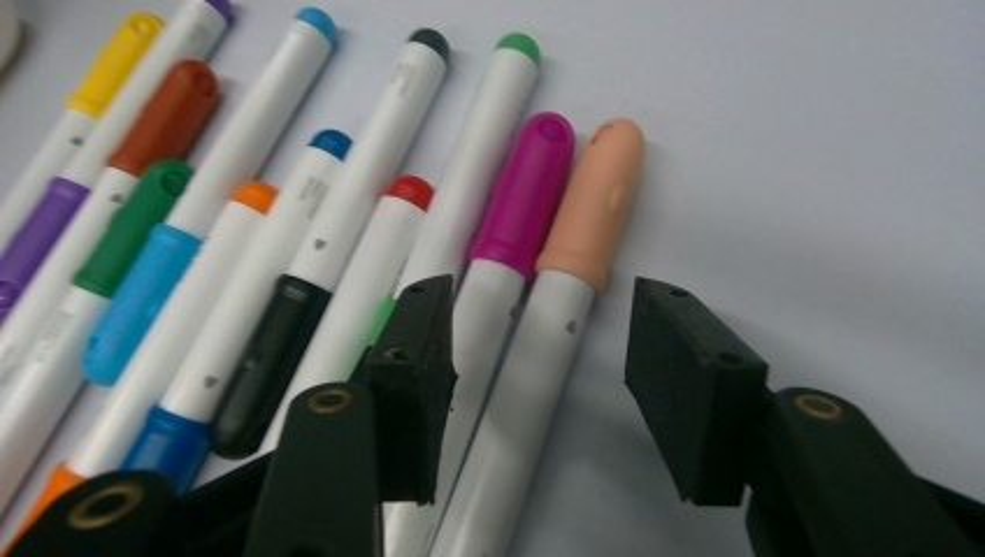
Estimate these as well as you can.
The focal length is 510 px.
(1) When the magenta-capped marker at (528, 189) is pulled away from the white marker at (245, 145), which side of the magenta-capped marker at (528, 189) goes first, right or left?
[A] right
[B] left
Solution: A
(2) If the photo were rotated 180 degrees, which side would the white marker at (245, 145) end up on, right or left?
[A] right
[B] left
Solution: A
